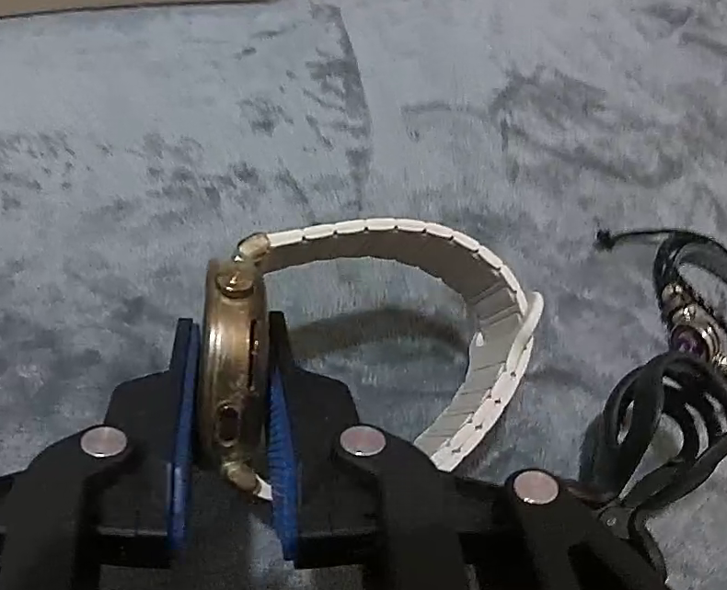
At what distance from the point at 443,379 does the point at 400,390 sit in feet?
0.042

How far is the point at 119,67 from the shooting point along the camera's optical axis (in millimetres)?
210

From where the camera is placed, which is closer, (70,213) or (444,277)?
(444,277)

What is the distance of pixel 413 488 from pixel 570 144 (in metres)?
0.184

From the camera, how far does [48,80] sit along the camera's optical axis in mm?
198

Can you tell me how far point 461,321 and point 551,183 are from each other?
0.073 metres

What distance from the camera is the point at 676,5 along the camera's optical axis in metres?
0.296

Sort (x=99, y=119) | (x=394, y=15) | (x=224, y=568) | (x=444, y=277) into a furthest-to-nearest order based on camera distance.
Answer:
(x=394, y=15), (x=99, y=119), (x=444, y=277), (x=224, y=568)

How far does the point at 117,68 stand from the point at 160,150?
6.1cm

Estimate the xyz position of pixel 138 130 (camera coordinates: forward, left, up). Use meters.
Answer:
(0.188, 0.080, 0.059)

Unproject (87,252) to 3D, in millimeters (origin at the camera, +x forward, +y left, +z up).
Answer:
(154, 81, 11)

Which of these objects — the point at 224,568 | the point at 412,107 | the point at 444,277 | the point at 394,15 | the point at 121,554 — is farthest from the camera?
the point at 394,15

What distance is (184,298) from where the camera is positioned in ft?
0.502

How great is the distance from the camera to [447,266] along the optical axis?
132 mm

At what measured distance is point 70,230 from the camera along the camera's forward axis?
15.6 cm

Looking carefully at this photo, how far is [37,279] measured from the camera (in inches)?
5.67

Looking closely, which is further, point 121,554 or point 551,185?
point 551,185

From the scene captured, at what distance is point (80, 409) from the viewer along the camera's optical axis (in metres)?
0.128

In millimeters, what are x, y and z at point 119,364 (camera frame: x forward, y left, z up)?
(138, 62, -20)

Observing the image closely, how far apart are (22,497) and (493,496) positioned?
0.064 m

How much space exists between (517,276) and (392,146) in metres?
0.065

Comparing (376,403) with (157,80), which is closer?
(376,403)

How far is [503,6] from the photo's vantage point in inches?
11.07
